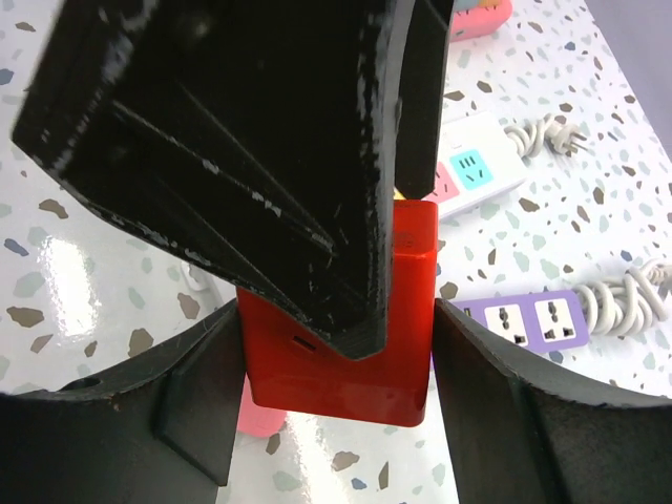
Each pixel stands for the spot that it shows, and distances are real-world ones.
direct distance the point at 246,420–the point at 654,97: 63.4 cm
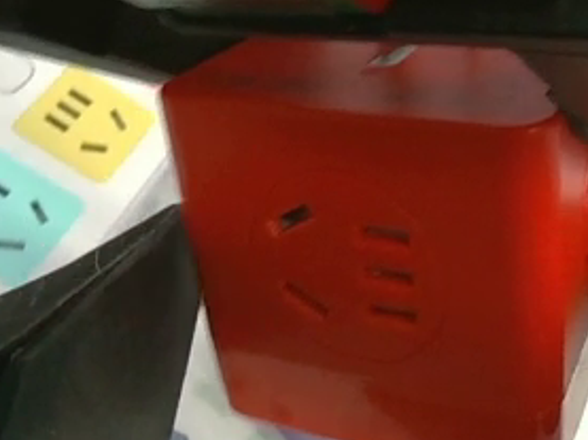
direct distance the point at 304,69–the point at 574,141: 3.7 cm
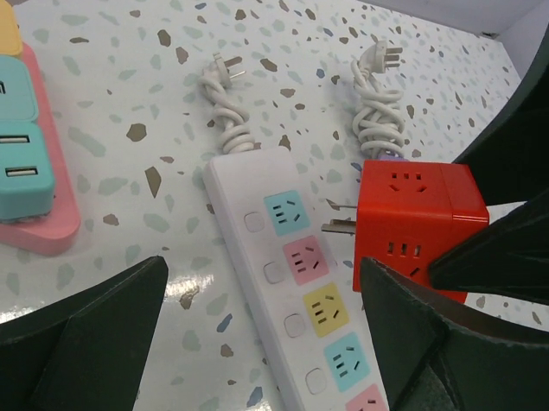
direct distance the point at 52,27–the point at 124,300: 28.6 cm
